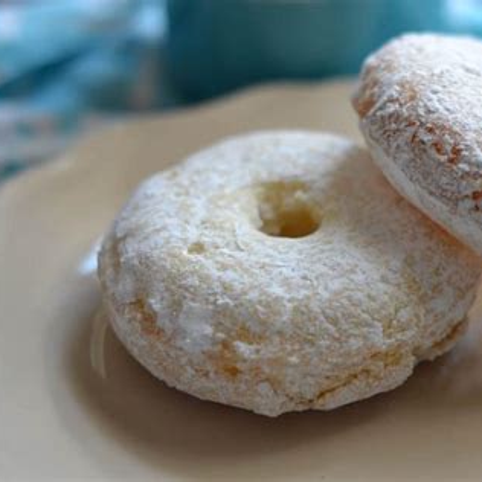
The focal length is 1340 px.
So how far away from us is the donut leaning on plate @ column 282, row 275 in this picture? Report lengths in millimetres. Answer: The donut leaning on plate @ column 282, row 275 sits about 274 mm away.
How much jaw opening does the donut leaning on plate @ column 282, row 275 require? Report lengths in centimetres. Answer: Something like 7.8 cm.
